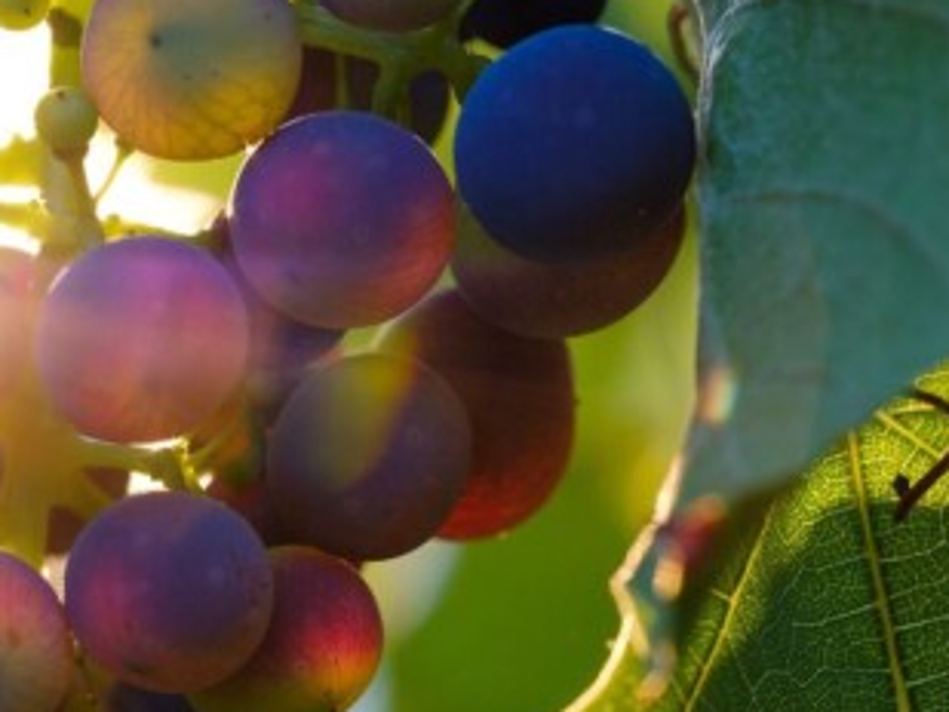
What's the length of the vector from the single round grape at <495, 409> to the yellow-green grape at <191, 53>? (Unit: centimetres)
3.5 cm
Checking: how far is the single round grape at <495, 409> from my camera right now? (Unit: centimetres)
26.1 cm
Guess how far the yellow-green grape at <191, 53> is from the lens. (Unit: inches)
9.5 in
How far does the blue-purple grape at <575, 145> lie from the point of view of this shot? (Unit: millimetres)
229 mm
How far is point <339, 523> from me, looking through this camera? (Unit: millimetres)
249 mm
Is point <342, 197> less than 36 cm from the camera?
Yes
